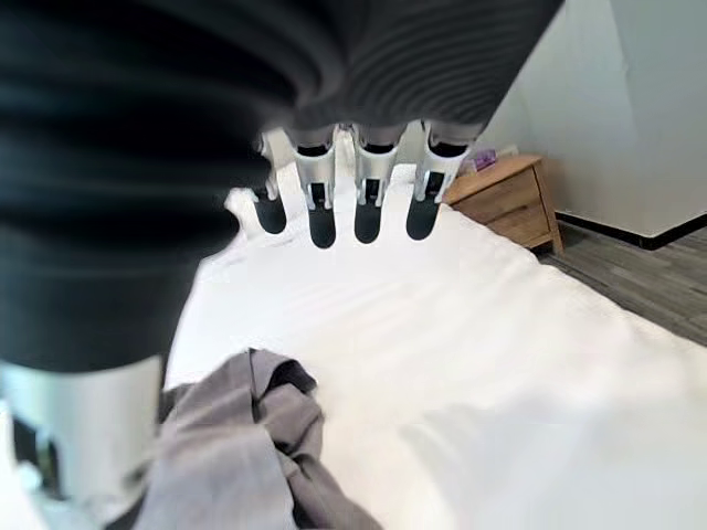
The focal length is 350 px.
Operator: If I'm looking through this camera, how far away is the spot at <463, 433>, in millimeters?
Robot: approximately 221mm
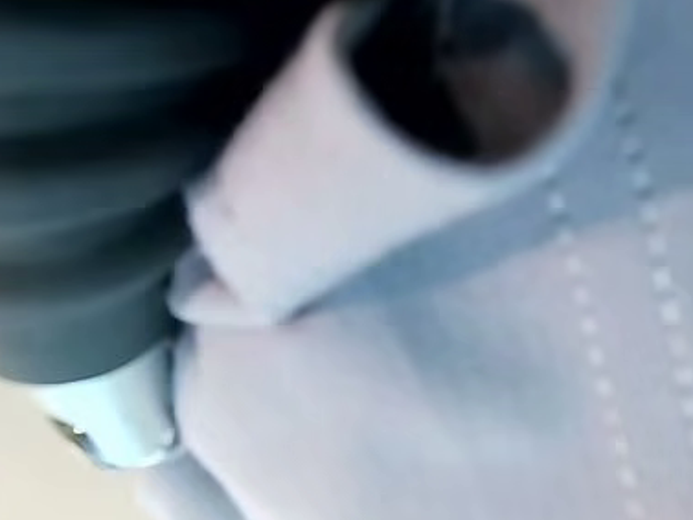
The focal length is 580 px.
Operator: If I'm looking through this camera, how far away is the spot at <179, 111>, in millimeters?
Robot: approximately 69mm
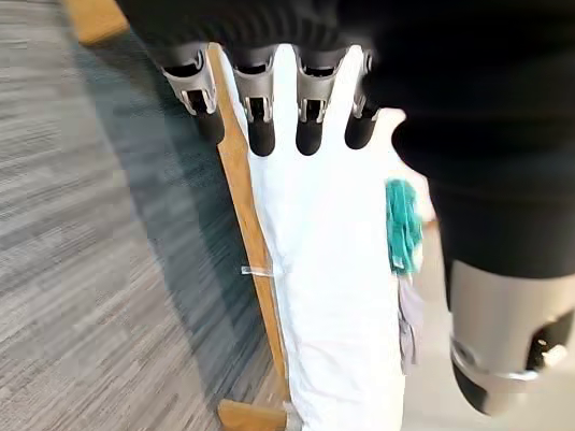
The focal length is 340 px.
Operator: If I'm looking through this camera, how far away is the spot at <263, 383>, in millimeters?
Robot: approximately 1442mm
